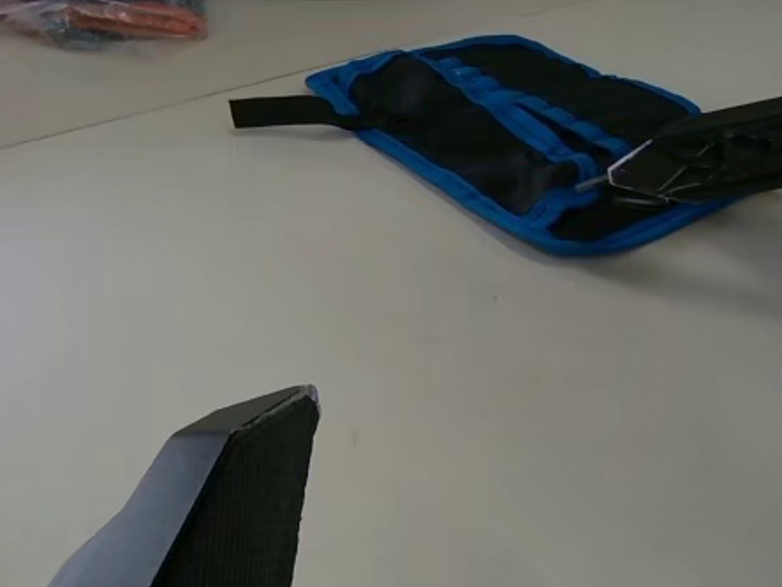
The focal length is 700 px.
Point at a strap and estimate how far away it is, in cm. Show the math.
Position in the image: (286, 110)
Opposite edges: (231, 111), (337, 112)
Apparent span = √((337 - 231)² + (112 - 111)²) = 106 px
Real span ≈ 4.9 cm
Depth = focal length × real span / apparent span = 700 × 4.9 / 106 = 32.4 cm
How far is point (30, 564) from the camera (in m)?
0.151
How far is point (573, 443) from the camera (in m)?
0.196
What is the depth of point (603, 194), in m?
0.291
